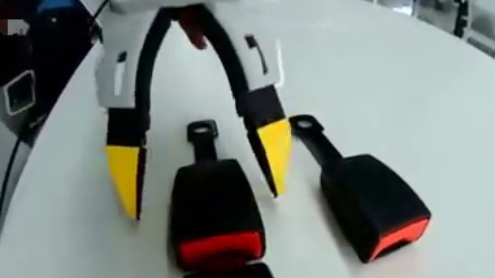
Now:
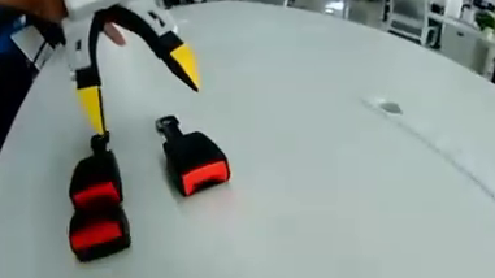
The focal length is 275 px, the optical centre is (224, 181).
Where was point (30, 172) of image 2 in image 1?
[88, 162]
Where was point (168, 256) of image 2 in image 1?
out of view
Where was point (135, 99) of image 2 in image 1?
hidden
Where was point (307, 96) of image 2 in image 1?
[455, 122]
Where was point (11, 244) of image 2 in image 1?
out of view
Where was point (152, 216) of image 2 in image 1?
out of view
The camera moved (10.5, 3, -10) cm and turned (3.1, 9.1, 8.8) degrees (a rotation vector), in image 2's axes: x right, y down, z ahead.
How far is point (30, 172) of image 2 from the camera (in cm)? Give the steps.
In image 1: (88, 162)
Lens distortion: too large to triangulate
Depth ≈ 31.6 cm
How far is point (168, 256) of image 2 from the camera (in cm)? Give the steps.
In image 1: out of view, so can't triangulate
Depth ≈ 21.0 cm
